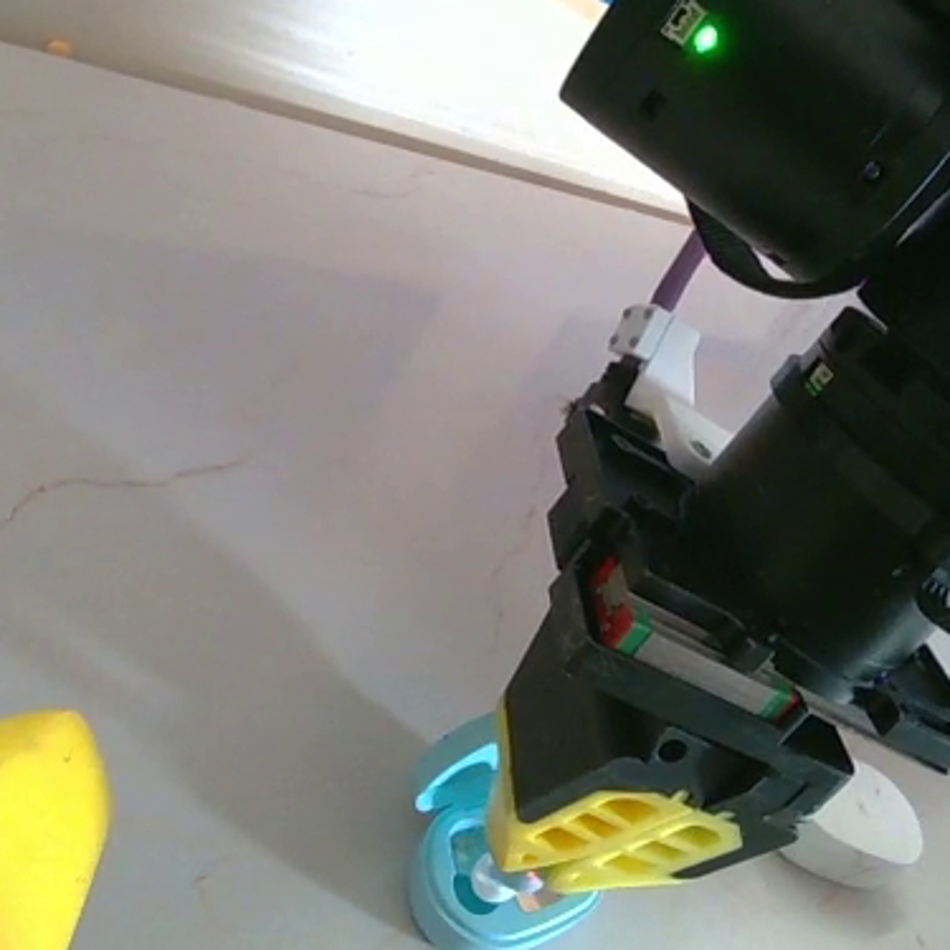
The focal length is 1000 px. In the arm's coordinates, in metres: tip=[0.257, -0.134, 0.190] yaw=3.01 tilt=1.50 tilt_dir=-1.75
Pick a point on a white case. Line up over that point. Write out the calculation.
White case: pixel (862, 829)
Spot straight below the gripper: below the image
Gap right in the image ≈ 0.195 m
Gap up in the image ≈ 0.153 m
Image right, in the arm's axes = (cos(yaw), sin(yaw)) = (cos(3.01), sin(3.01)) = (-0.991, 0.131)
Image up, in the arm's axes = (-sin(yaw), cos(yaw)) = (-0.131, -0.991)
Move = gap right · image right + gap up · image up = 0.195 · (-0.991, 0.131) + 0.153 · (-0.131, -0.991) = (-0.213, -0.126) m
Goal = tip + move = (0.257, -0.134) + (-0.213, -0.126) = (0.044, -0.260) m
Length of the move = √((-0.213)² + (-0.126)²) = 0.247 m
Lined up before moving (within 0.02 m)? 0.247 ≥ 0.02, so no
